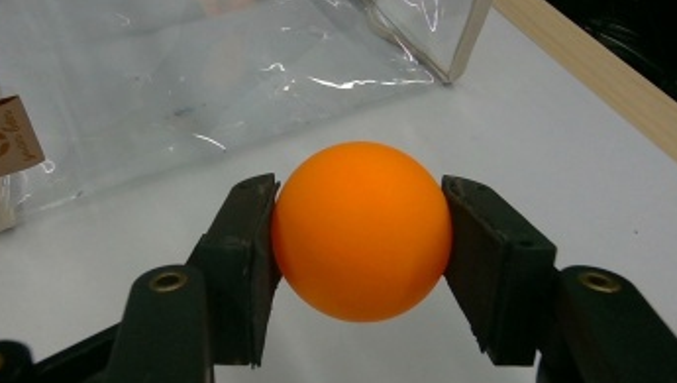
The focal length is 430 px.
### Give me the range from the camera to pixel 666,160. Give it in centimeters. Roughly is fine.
approx. 26 cm

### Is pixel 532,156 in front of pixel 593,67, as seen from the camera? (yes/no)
yes

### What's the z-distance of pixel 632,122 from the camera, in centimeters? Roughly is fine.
approx. 31 cm

